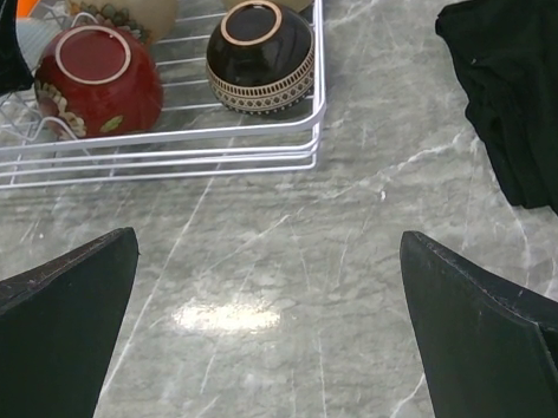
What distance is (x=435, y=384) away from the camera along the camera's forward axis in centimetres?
11.7

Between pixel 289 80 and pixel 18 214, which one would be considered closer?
pixel 289 80

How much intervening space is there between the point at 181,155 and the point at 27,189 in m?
0.17

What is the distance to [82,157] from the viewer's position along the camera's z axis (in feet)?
1.53

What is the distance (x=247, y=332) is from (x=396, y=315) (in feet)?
0.39

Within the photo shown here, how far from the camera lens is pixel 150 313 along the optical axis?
40.4 centimetres

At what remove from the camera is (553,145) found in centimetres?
34.8

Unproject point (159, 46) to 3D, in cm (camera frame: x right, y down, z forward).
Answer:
(-13.6, -18.5, 51.8)

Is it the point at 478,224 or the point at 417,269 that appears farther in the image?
the point at 478,224

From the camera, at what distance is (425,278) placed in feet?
0.41

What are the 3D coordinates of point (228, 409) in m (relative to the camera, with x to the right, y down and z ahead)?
(-0.038, 0.153, 0.363)

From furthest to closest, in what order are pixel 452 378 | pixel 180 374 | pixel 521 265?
pixel 180 374
pixel 521 265
pixel 452 378

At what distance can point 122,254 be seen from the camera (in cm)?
14.0

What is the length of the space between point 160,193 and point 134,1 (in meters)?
0.18

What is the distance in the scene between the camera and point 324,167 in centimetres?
42.0

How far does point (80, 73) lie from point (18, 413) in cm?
34.1

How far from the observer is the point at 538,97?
0.36 metres

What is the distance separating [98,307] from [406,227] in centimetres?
30.2

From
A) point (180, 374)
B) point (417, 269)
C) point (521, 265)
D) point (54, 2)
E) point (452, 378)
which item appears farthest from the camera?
point (54, 2)

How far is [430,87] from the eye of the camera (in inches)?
16.78

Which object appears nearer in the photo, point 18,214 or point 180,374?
point 180,374

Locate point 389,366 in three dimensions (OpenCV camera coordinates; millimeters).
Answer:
(82, 116, 349)

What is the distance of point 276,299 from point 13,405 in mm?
304
